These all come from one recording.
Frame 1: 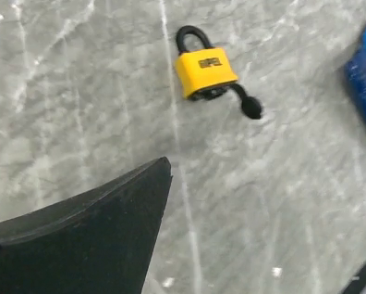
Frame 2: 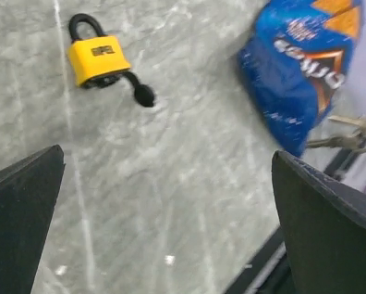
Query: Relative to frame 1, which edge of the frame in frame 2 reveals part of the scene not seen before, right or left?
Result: Right.
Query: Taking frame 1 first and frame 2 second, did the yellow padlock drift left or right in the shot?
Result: Left.
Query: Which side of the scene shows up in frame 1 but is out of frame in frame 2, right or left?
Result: Left.
